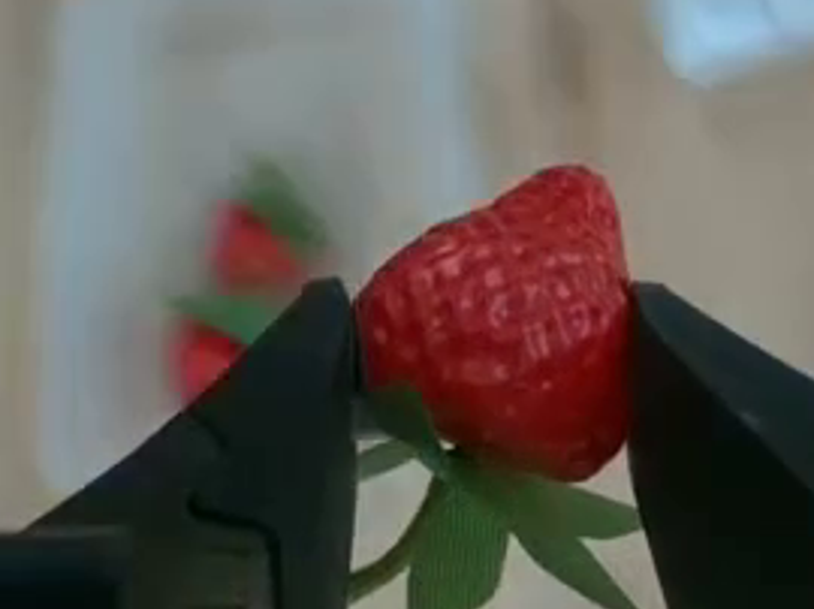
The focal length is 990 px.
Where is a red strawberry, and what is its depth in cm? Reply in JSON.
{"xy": [492, 309], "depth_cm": 9.8}
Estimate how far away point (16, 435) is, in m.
0.313
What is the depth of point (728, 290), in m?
0.269
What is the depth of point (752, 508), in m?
0.075
